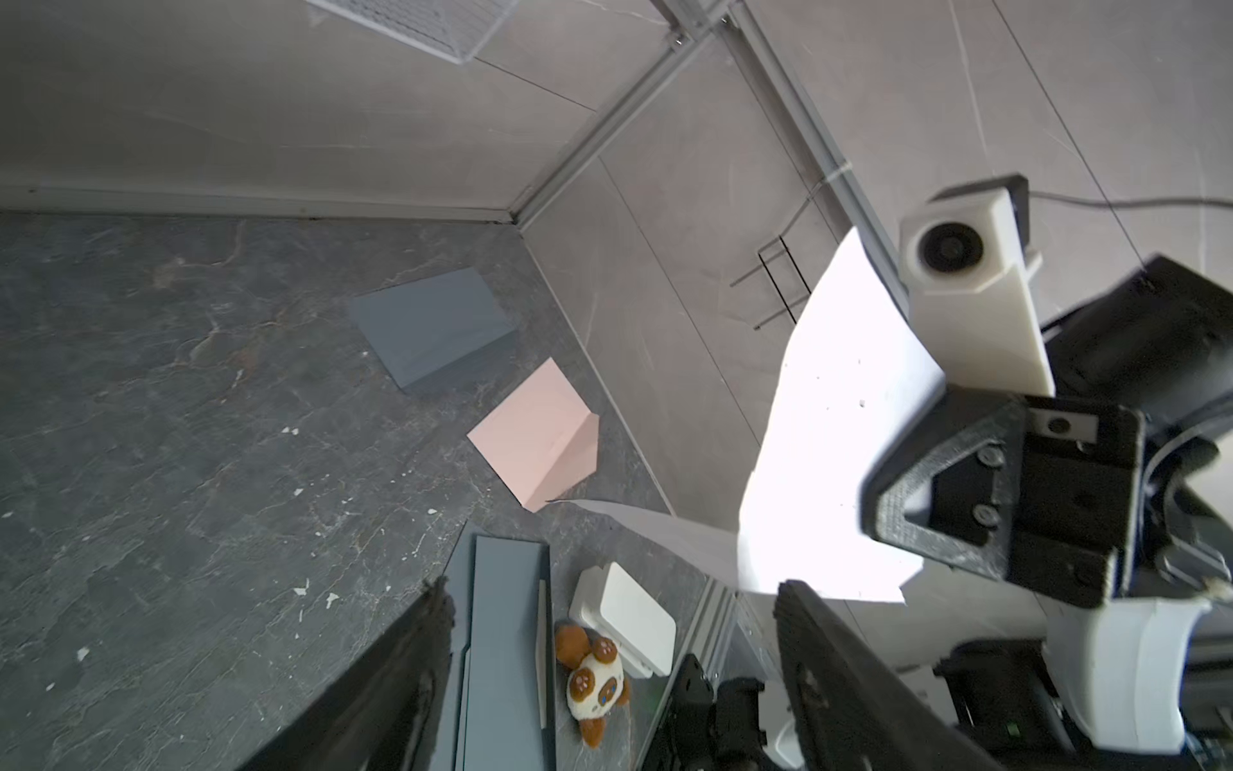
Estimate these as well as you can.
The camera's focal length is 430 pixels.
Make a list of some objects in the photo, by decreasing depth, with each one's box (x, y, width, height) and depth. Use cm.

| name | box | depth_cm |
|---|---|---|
| black wire rack | [730, 186, 88, 144] | 67.3 |
| pink folded paper | [468, 359, 131, 153] | 61.5 |
| gray folded paper | [349, 268, 166, 125] | 57.1 |
| white plastic box | [569, 562, 107, 116] | 51.8 |
| brown and white plush toy | [554, 625, 75, 124] | 47.4 |
| gray folded paper | [464, 537, 91, 234] | 41.7 |

